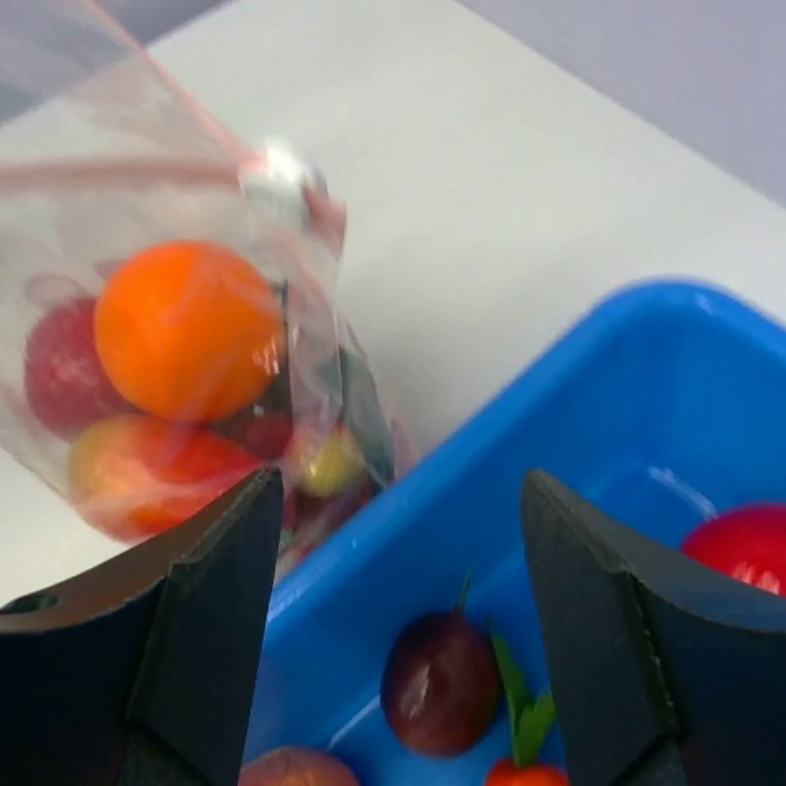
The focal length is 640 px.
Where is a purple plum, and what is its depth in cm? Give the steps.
Position in the image: (441, 680)
Endpoints: (380, 696), (493, 656)
Size in the image = √((493 - 380)² + (696 - 656)²) = 120 px
Actual size ≈ 5.6 cm
Depth = focal length · actual size / size in the image = 640 · 5.6 / 120 = 29.9 cm
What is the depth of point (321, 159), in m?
0.55
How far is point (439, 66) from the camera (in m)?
0.59
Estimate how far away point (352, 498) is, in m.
0.27
